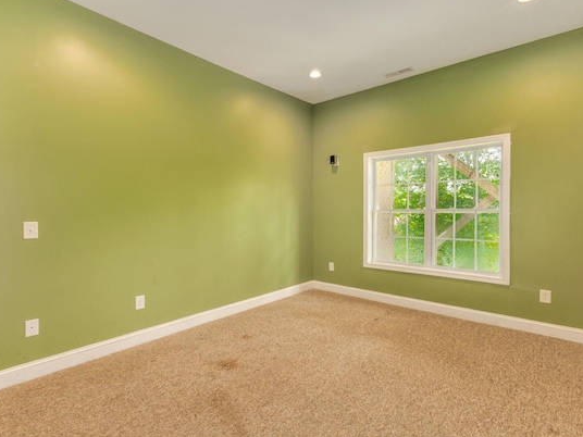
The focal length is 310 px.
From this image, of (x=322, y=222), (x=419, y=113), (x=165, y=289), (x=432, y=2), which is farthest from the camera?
(x=322, y=222)

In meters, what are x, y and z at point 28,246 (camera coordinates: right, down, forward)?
(-1.87, 0.20, 2.12)

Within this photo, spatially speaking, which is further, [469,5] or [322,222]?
[322,222]

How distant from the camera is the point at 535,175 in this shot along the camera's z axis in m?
3.02

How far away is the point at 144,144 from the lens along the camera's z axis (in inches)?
108

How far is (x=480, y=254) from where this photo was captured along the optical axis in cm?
343

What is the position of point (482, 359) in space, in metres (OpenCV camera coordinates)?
(1.50, 1.11, 2.47)

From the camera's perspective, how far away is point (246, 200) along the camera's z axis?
3.70m

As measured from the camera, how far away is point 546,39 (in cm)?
293

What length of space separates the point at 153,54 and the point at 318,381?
10.2 feet

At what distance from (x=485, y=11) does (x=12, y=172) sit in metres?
3.75

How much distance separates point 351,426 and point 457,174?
2.95 meters

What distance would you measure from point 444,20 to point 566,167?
1.73 meters

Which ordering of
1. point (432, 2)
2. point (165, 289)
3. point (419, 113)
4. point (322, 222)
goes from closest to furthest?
1. point (432, 2)
2. point (165, 289)
3. point (419, 113)
4. point (322, 222)

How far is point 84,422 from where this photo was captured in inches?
66.2

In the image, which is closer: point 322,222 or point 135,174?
point 135,174

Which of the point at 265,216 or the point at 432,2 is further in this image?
the point at 265,216

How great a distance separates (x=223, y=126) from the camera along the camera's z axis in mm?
3433

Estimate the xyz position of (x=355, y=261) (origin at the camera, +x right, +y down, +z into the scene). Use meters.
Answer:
(0.86, 0.59, 4.26)

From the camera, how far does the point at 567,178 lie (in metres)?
2.88

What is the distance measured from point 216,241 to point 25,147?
1.81 metres

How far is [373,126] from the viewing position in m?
4.08

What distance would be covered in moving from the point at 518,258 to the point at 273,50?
318 centimetres
